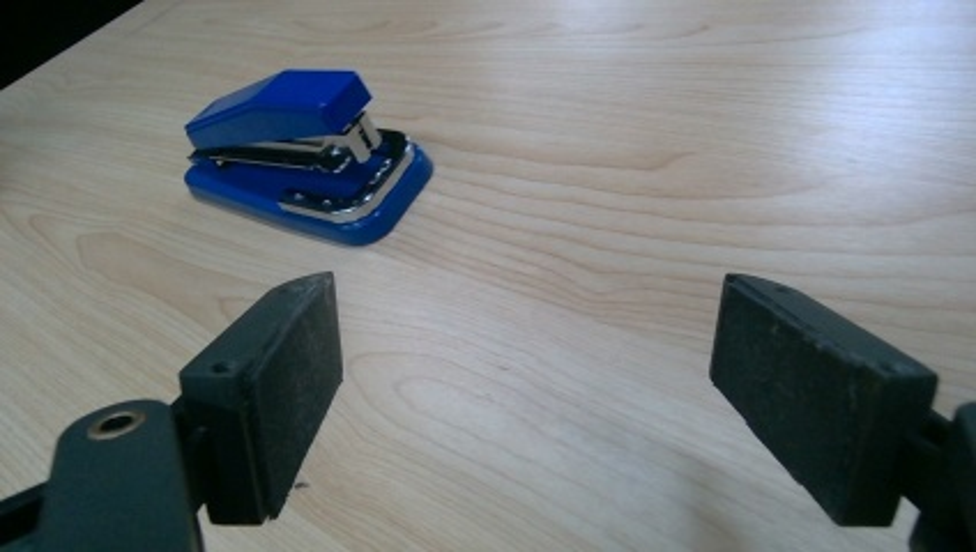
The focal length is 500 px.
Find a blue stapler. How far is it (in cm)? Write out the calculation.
Pixel: (295, 162)
Endpoints: (204, 110), (422, 184)
Size in the image = √((422 − 204)² + (184 − 110)²) = 230 px
Actual size ≈ 10.7 cm
Depth = focal length × actual size / size in the image = 500 × 10.7 / 230 = 23.3 cm
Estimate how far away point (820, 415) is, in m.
0.070
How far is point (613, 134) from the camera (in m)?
0.214
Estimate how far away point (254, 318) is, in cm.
7.8
